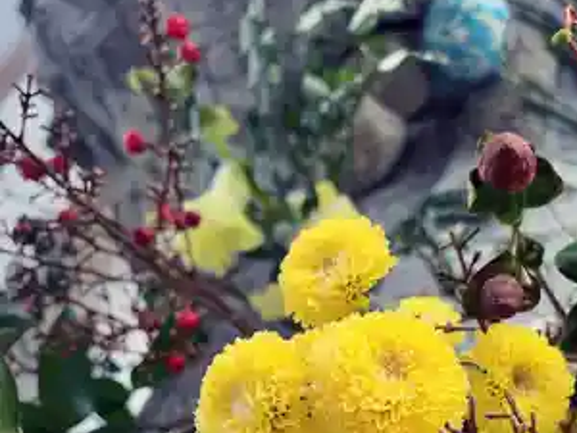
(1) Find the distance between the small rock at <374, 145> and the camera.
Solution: approx. 88.0 centimeters
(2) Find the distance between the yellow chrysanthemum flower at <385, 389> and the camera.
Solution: approx. 41.4 centimeters
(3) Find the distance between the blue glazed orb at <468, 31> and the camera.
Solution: approx. 83.8 centimeters
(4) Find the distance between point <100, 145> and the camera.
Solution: approx. 101.2 centimeters
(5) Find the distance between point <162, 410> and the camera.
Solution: approx. 83.7 centimeters
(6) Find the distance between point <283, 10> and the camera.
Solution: approx. 91.8 centimeters
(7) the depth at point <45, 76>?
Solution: approx. 100.9 centimeters
